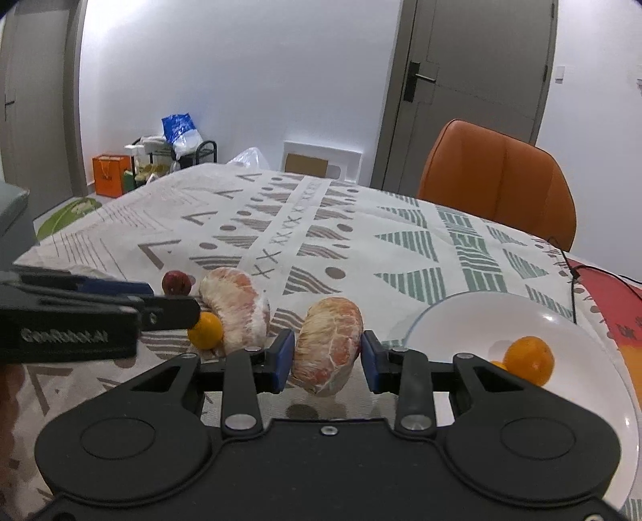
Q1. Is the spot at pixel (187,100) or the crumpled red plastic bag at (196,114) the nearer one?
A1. I can't answer that: there isn't a crumpled red plastic bag in the photo.

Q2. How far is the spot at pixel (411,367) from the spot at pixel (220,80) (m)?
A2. The 3D distance between the spot at pixel (411,367) and the spot at pixel (220,80) comes to 1.96 metres.

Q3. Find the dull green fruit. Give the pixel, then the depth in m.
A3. I'd need a view that shows the dull green fruit, and this one doesn't.

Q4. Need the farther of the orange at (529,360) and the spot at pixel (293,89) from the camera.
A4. Of the orange at (529,360) and the spot at pixel (293,89), the one with the larger depth is the spot at pixel (293,89).

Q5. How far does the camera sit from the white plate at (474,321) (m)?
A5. From the viewpoint of this photo, the white plate at (474,321) is 0.20 metres away.

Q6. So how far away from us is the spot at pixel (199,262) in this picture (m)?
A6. The z-distance from the camera to the spot at pixel (199,262) is 0.25 metres.

